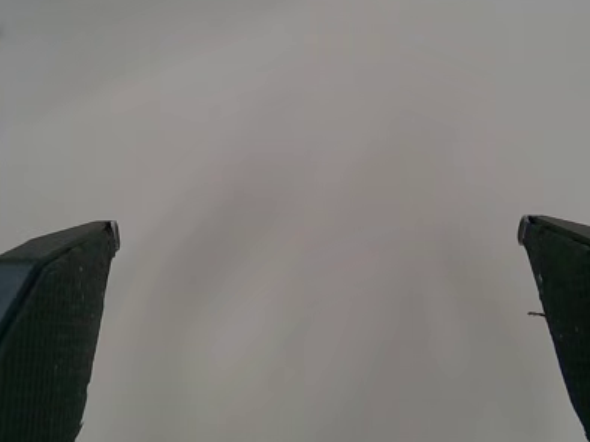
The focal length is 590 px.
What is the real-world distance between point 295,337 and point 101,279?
0.219ft

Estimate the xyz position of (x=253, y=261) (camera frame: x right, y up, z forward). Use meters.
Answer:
(-0.012, -0.011, 0.171)

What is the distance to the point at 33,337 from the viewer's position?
0.070 metres

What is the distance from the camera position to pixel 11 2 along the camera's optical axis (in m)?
0.286

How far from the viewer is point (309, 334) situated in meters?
0.154

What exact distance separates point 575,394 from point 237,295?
0.094 metres

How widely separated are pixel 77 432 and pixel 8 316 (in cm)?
2.7

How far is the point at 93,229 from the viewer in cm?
9.7

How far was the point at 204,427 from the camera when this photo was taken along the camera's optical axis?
0.424ft

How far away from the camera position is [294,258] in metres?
0.173

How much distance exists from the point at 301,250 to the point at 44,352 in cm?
10.7

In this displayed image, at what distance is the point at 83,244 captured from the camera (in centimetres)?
8.9

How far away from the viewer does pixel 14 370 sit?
2.56 inches

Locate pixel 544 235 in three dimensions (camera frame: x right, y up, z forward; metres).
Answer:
(0.041, -0.002, 0.098)

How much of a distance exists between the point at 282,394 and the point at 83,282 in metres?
0.068

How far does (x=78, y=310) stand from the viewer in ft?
0.279

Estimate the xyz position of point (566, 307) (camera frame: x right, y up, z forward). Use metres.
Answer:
(0.041, -0.013, 0.089)

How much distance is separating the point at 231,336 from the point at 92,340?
61 mm
